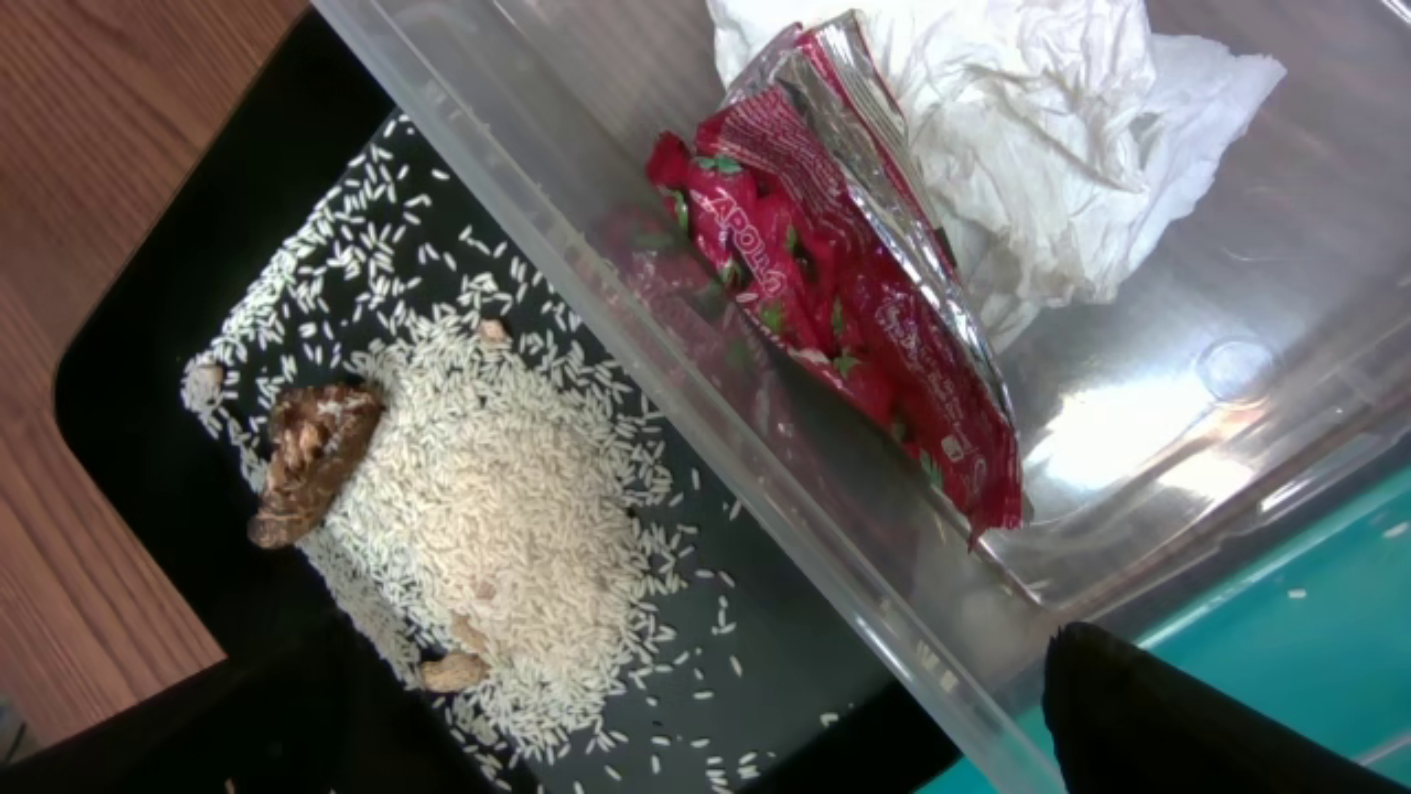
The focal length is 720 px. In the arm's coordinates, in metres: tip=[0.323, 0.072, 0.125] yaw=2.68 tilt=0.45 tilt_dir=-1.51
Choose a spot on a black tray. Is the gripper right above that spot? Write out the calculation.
Black tray: at (316, 106)
Spot straight below the gripper: (801, 480)
Offset right in the image ≈ -0.154 m
Offset up in the image ≈ 0.116 m
Image right, in the arm's axes = (cos(yaw), sin(yaw)) = (cos(2.68), sin(2.68)) = (-0.895, 0.445)
Image up, in the arm's axes = (-sin(yaw), cos(yaw)) = (-0.445, -0.895)
Move = offset right * image right + offset up * image up = -0.154 * (-0.895, 0.445) + 0.116 * (-0.445, -0.895) = (0.086, -0.172) m
Goal = tip + move = (0.323, 0.072) + (0.086, -0.172) = (0.409, -0.100) m
Distance to move = sqrt(0.086^2 + (-0.172)^2) = 0.192 m
Lined up (within 0.02 m)? 0.192 >= 0.02, so no
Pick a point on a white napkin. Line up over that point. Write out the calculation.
White napkin: at (1081, 113)
Spot straight below the gripper: (801, 480)
Offset right in the image ≈ 0.067 m
Offset up in the image ≈ 0.095 m
Image right, in the arm's axes = (cos(yaw), sin(yaw)) = (cos(2.68), sin(2.68)) = (-0.895, 0.445)
Image up, in the arm's axes = (-sin(yaw), cos(yaw)) = (-0.445, -0.895)
Move = offset right * image right + offset up * image up = 0.067 * (-0.895, 0.445) + 0.095 * (-0.445, -0.895) = (-0.102, -0.055) m
Goal = tip + move = (0.323, 0.072) + (-0.102, -0.055) = (0.221, 0.017) m
Distance to move = sqrt((-0.102)^2 + (-0.055)^2) = 0.116 m
Lined up before moving (within 0.02 m)? 0.116 >= 0.02, so no
